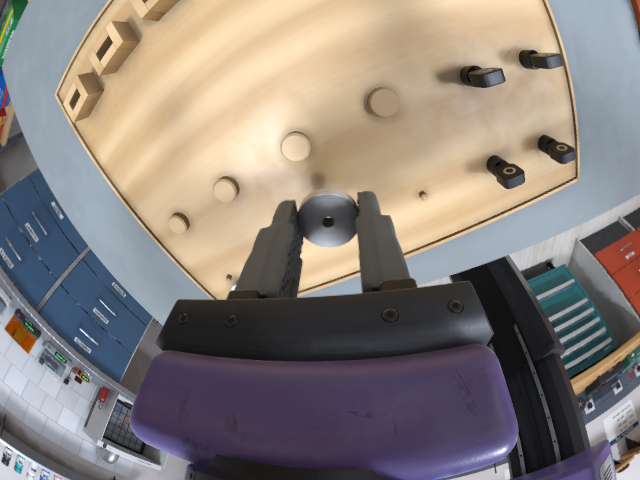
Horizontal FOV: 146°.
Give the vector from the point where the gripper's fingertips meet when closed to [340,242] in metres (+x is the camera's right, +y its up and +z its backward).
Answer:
(0.007, -0.016, 0.000)

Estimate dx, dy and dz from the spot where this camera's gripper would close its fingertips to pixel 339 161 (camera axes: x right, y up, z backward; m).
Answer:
(0.009, 0.044, -0.028)

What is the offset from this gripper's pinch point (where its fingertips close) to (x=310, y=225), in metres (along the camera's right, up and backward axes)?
(-0.011, -0.006, 0.006)

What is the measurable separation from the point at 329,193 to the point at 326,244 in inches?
1.35

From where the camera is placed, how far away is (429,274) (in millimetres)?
251

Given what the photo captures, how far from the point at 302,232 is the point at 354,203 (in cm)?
3.5

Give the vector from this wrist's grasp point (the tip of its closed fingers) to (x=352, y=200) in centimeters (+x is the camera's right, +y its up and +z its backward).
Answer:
(1.3, 0.7, 1.3)

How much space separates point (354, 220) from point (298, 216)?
0.032 m

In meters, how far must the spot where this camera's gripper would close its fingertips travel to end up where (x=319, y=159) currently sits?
0.054

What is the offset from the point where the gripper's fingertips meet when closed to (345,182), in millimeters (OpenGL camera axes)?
(14, 30, -38)

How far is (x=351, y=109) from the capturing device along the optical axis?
15.7 cm

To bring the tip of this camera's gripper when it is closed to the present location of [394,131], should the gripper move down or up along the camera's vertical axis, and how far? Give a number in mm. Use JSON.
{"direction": "up", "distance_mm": 63}

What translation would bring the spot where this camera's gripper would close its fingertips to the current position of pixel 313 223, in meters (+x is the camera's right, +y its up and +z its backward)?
(-0.009, -0.005, 0.007)

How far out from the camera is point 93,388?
1025mm

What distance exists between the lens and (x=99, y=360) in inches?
32.76

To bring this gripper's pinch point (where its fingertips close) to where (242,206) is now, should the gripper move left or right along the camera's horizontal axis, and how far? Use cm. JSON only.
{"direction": "left", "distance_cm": 7.3}

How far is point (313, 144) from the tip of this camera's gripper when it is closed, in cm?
6.0

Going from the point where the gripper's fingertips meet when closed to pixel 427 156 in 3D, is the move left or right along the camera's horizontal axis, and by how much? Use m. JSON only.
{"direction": "right", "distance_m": 0.076}

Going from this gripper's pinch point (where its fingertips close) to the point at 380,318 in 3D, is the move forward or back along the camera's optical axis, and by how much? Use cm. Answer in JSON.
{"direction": "back", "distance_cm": 9.3}

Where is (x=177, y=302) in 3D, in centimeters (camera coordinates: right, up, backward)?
(-4.9, -2.1, -7.4)
